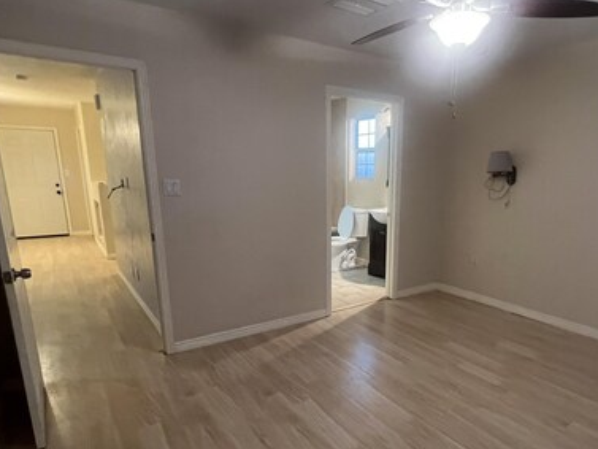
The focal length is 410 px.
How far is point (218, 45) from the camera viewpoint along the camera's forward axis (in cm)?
313

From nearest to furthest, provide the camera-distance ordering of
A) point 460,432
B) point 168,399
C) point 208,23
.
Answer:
point 460,432
point 168,399
point 208,23

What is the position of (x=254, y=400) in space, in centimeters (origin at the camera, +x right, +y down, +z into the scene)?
(-25, 107, 241)

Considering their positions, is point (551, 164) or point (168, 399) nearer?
point (168, 399)

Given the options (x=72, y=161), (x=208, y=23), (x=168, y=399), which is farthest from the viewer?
(x=72, y=161)

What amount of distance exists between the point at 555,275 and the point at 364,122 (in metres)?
4.23

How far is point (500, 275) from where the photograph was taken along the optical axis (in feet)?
12.5

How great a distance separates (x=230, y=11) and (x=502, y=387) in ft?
9.89

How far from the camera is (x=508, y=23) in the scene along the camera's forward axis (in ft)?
8.93

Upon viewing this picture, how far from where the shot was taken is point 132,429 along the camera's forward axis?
2.22m

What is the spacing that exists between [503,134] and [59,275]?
541cm

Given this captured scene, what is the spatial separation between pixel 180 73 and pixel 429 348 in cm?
264

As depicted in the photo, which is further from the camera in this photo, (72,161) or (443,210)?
(72,161)

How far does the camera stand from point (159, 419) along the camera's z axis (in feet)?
7.50

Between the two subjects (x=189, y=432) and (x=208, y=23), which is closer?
(x=189, y=432)

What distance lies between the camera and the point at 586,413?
6.57 ft

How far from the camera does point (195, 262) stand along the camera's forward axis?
3.20 metres

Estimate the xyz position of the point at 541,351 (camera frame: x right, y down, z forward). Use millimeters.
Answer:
(1893, 987, 2814)

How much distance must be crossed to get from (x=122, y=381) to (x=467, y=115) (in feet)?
12.7

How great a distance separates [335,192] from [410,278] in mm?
3158

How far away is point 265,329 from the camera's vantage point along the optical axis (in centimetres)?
350

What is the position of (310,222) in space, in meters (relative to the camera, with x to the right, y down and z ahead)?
(0.13, 0.01, 3.63)

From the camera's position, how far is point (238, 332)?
11.1 feet
